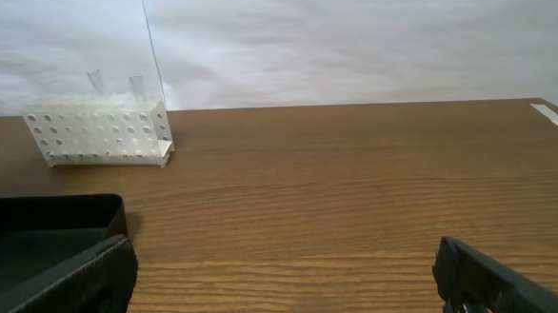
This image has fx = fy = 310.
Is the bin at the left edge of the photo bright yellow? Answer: No, it is black.
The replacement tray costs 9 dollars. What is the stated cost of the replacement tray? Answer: The stated cost of the replacement tray is 9 dollars.
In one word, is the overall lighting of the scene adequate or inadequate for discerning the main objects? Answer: Adequate.
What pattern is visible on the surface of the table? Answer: The table surface displays a brown wood-grain pattern.
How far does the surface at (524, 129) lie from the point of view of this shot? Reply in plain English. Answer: Looking through the camera, the surface at (524, 129) is about 20.7 inches away.
